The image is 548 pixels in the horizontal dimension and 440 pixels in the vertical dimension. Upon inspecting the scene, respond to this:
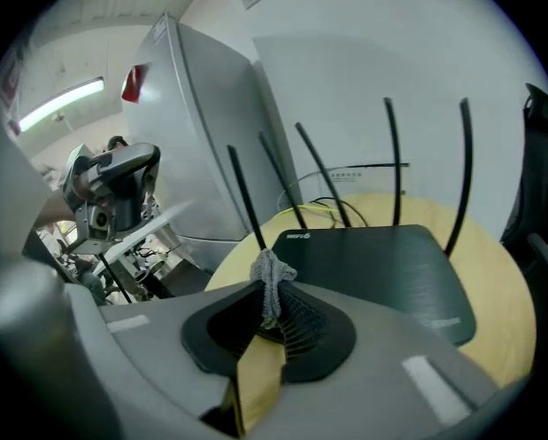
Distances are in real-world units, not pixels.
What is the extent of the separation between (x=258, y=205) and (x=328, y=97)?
1.431 ft

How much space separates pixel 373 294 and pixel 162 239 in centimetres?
169.1

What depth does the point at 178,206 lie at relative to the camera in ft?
1.509

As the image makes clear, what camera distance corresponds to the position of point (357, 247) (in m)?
0.159

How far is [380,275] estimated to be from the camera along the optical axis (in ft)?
0.376

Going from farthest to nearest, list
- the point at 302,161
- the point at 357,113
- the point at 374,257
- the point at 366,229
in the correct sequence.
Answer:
1. the point at 302,161
2. the point at 357,113
3. the point at 366,229
4. the point at 374,257

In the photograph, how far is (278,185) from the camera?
2.254ft

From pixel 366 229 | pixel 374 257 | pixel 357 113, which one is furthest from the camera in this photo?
pixel 357 113

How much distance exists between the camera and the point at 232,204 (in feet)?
1.228

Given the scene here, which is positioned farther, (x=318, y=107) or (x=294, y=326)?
(x=318, y=107)

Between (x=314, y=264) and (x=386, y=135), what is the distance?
16.51 inches

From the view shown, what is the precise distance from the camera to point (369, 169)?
0.343 m

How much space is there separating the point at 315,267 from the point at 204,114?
426mm

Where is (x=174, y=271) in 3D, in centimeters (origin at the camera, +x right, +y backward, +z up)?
(-59.4, -66.8, -30.8)

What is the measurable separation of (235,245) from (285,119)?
1.567 ft

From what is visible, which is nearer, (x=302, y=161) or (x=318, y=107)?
(x=318, y=107)

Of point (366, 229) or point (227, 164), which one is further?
point (227, 164)

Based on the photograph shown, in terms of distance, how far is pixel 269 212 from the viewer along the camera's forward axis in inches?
22.96

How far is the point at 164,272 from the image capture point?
1.142m

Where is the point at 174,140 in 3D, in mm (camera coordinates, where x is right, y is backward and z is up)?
(-278, -289, 221)

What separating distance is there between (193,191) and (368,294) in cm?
46.0

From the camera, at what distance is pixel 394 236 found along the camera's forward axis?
14.8cm

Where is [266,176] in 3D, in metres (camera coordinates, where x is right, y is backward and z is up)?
(-0.035, -0.570, 0.189)
